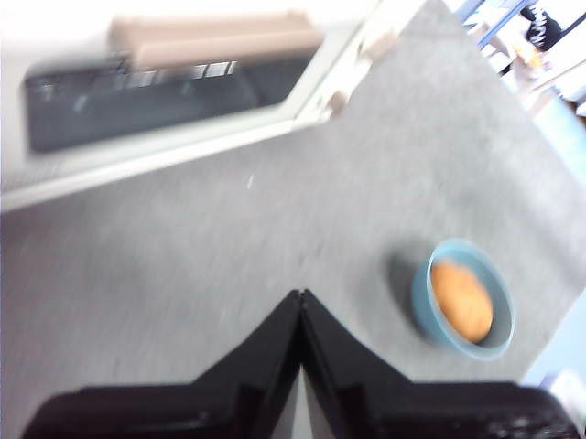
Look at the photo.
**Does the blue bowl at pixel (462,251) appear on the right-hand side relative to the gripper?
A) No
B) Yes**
B)

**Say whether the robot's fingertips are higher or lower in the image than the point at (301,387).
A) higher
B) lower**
A)

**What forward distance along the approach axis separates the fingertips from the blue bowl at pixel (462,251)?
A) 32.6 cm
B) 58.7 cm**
A)

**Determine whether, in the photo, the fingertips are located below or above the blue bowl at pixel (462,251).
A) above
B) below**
B)

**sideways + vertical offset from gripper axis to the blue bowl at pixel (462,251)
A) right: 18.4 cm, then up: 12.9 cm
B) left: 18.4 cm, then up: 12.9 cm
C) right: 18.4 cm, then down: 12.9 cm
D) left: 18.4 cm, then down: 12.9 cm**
C)

